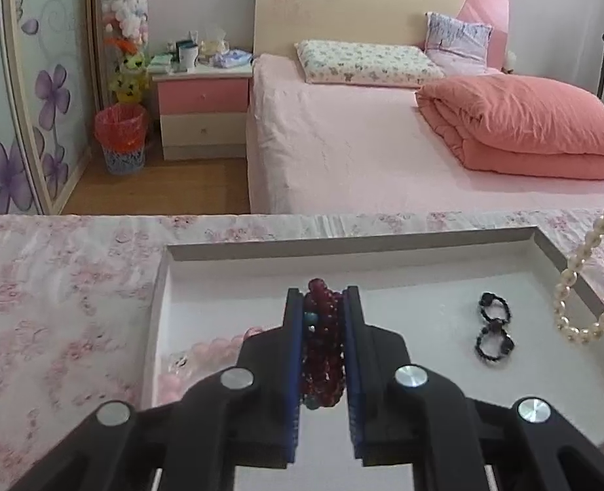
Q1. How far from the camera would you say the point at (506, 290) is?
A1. About 12.2 in from the camera.

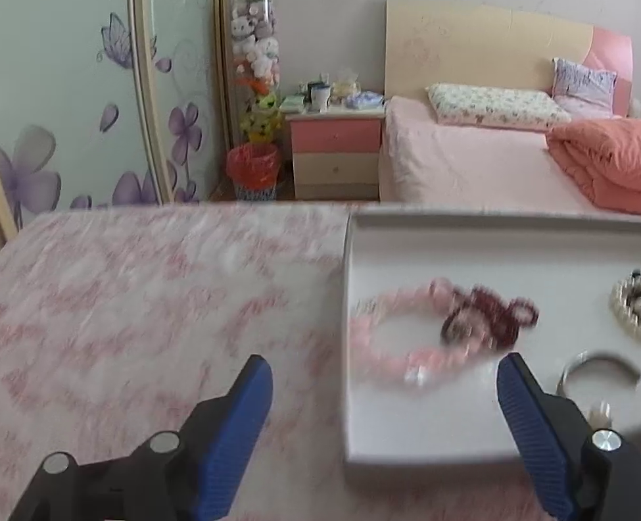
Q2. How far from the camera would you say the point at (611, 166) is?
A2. About 36.0 in from the camera.

